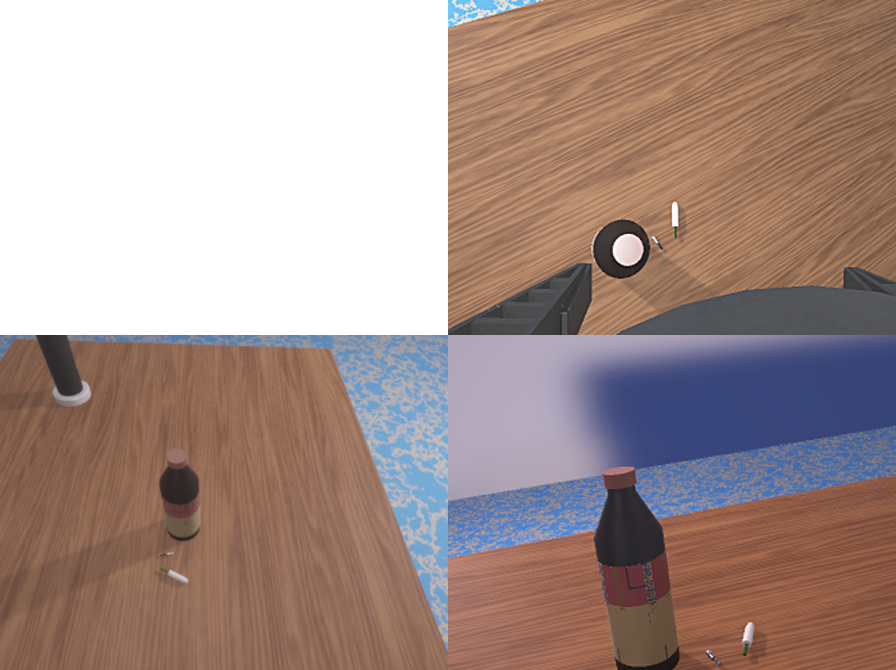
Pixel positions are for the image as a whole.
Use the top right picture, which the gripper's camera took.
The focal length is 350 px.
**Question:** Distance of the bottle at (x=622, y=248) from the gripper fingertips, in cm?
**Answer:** 25.4

